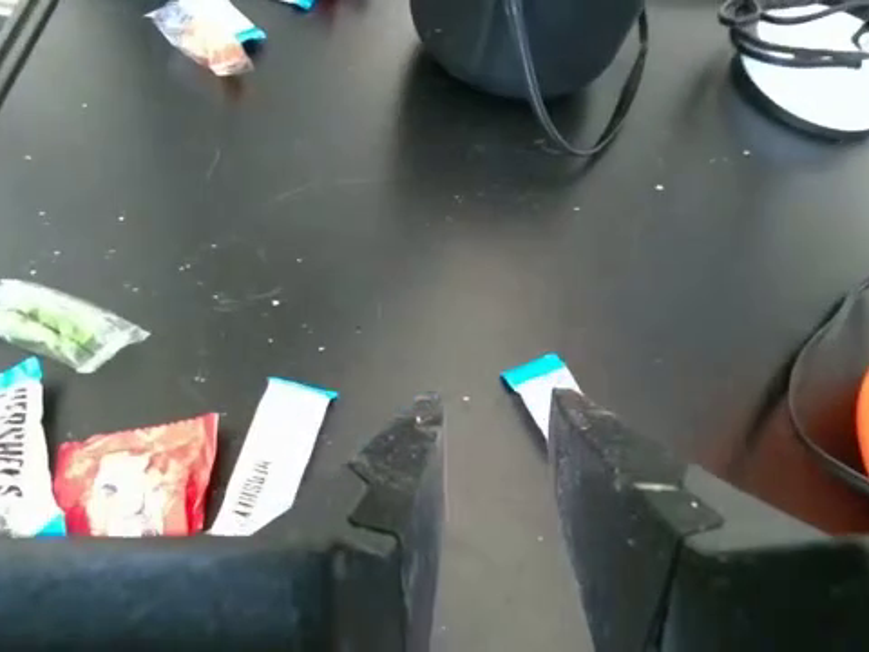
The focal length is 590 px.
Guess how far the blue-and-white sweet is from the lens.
In camera coordinates, the blue-and-white sweet has a depth of 297 mm.

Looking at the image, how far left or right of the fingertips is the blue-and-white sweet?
I need to move sideways to line up with the blue-and-white sweet, and the move is 37 mm right.

